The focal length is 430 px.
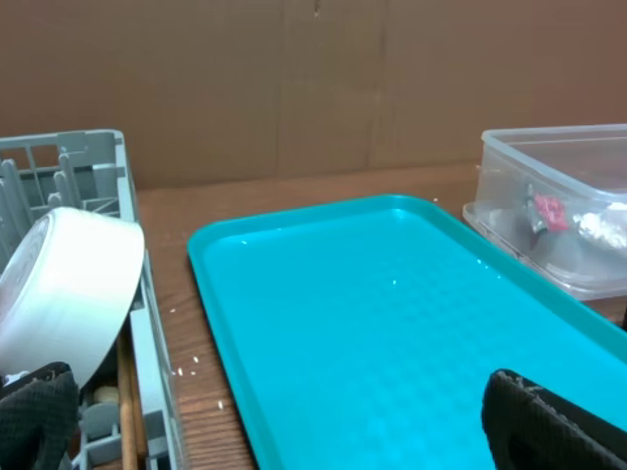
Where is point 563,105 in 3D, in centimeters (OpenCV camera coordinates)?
(41.0, -21.4, 72.5)

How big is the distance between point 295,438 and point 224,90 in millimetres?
437

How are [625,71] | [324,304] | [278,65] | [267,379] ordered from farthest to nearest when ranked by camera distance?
[625,71] → [278,65] → [324,304] → [267,379]

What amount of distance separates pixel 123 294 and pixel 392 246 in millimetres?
315

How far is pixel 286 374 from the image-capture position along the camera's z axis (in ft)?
1.013

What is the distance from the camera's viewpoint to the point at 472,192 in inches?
24.28

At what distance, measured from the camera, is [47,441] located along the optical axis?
0.081m

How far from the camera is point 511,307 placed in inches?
15.35

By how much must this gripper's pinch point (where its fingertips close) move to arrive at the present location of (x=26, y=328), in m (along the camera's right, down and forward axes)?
(-0.137, 0.013, 0.108)

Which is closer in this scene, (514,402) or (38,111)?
(514,402)

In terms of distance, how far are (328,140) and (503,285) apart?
324mm

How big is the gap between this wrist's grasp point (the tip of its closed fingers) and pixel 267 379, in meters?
0.221

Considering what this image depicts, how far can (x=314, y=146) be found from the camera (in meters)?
0.627

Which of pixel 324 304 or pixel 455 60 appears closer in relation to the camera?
pixel 324 304

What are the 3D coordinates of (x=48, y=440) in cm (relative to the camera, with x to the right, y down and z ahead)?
(-5.3, 4.2, 8.1)

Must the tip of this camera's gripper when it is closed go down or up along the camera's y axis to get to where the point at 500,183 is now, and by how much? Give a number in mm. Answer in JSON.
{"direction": "up", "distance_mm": 91}

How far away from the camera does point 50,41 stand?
45.9cm

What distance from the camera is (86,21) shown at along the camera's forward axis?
0.461 m

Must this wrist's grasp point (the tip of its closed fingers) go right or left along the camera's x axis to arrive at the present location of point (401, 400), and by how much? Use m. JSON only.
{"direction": "right", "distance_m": 0.068}

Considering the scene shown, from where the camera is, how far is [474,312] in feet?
1.254

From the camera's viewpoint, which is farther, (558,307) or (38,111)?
(38,111)

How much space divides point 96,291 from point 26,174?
1.069ft

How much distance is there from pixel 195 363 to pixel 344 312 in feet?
0.434

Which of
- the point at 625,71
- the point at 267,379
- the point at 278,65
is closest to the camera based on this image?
the point at 267,379

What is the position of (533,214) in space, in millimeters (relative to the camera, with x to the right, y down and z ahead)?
(220, -20, 441)

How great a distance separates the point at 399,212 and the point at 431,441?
1.049 ft

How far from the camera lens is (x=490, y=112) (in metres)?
0.690
